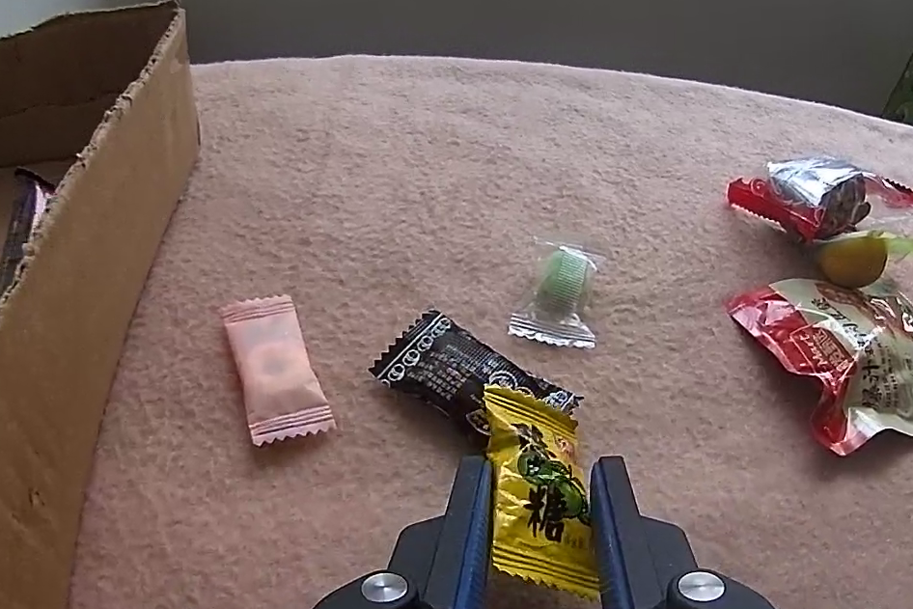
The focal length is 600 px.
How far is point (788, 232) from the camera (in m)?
0.22
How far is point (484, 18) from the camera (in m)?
0.65
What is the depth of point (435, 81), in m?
0.26
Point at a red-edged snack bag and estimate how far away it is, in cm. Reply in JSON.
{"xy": [882, 370], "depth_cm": 17.6}
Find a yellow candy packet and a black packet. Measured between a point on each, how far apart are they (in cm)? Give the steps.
Yellow candy packet: at (539, 491), depth ≈ 11.5 cm
Black packet: at (437, 361), depth ≈ 15.4 cm
Difference across the image ≈ 3.6 cm
Depth difference = 15.4 − 11.5 = 3.9 cm
Straight-line distance = √(difference across the image² + depth difference²) = √(3.6² + 3.9²) = 5.3 cm
